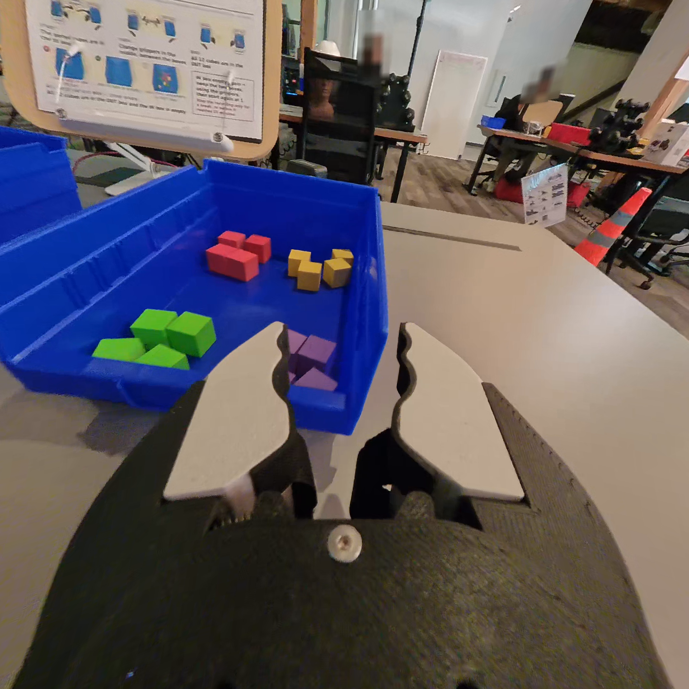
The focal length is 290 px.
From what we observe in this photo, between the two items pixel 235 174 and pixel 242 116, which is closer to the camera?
pixel 235 174

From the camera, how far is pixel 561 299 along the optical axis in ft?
1.396

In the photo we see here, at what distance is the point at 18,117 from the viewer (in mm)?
3306

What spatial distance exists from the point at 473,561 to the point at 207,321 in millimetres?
245

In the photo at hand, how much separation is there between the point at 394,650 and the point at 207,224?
1.330 ft

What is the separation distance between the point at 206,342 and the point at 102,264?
90 millimetres

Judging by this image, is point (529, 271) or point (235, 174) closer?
point (235, 174)

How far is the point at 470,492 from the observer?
6.2 centimetres

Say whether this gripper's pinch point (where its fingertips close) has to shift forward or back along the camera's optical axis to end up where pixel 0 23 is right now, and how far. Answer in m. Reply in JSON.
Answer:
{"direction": "forward", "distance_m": 0.213}

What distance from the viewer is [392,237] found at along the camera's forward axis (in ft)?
1.694

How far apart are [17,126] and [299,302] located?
5159mm

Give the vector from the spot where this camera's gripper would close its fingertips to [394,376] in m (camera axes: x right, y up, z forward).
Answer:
(0.047, -0.038, 0.122)

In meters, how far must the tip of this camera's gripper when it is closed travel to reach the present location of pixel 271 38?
0.498

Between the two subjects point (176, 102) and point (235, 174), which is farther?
point (176, 102)

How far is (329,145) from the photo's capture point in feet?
6.318

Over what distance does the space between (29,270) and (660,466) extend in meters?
0.464

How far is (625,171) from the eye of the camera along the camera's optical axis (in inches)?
83.24

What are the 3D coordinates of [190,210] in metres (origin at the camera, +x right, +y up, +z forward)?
(-0.169, 0.147, 0.317)

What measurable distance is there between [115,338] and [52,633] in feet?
0.726

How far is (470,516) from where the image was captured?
6.0 cm

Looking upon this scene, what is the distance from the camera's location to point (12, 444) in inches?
7.05

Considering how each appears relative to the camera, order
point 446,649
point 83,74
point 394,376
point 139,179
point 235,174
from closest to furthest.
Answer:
point 446,649, point 394,376, point 235,174, point 83,74, point 139,179

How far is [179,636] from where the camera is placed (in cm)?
4.0

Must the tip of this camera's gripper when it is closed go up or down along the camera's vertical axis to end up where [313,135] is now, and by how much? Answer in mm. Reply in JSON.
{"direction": "up", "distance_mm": 1369}

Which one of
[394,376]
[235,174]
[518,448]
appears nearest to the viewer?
[518,448]

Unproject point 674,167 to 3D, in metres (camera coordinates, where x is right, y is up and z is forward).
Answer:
(2.293, 1.232, 2.007)

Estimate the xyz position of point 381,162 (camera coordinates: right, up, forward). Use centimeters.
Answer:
(36.7, 181.7, 288.5)
